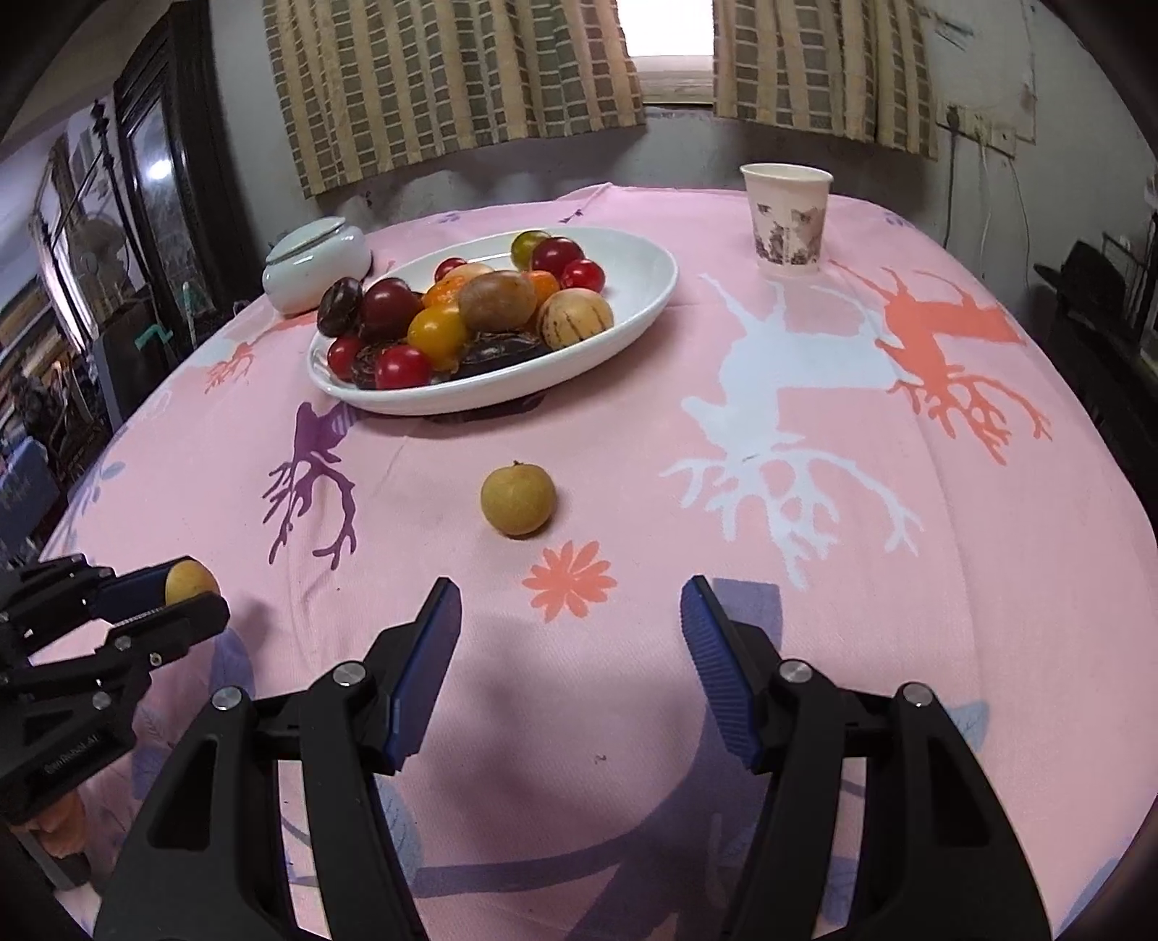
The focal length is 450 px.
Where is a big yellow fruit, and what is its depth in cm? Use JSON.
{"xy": [516, 498], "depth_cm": 16.1}
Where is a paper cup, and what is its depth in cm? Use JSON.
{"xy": [786, 194], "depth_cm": 24.3}
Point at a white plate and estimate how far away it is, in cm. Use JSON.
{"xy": [641, 269], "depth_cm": 29.1}
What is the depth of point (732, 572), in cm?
14.3
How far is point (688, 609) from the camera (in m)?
0.118
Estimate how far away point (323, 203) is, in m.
0.991
